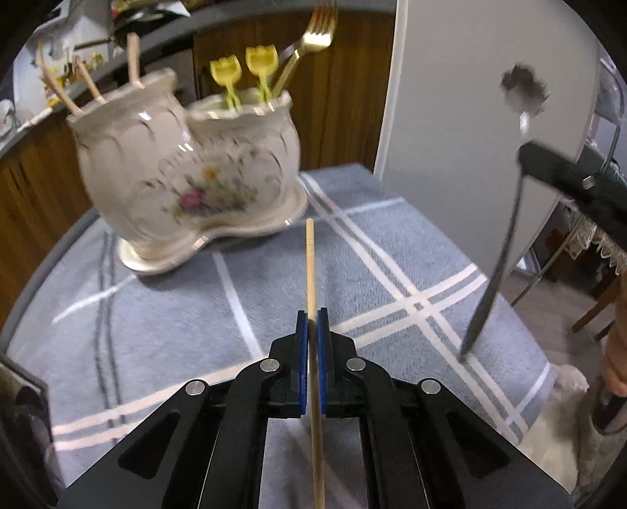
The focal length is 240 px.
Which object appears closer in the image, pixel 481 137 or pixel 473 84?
pixel 473 84

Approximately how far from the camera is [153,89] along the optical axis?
0.299 feet

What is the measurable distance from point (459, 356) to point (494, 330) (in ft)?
0.161

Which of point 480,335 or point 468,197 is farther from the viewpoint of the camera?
point 468,197

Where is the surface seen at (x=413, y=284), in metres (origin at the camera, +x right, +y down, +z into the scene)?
(0.082, 0.021, 0.187)

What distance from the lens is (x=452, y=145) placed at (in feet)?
0.810

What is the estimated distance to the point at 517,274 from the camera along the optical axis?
503 millimetres

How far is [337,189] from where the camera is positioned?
0.900ft

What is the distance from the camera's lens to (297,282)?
18.6 cm

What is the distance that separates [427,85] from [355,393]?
1.026 feet

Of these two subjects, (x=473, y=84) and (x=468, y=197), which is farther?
(x=468, y=197)

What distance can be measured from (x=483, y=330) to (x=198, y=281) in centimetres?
23.7

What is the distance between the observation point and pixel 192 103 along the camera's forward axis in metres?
0.438

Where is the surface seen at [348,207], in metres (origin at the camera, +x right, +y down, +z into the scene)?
(0.037, -0.055, 0.252)

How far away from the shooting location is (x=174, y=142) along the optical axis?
121 millimetres

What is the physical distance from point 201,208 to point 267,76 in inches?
4.68

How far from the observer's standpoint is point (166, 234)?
6.09 inches

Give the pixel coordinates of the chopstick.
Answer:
[310, 266]
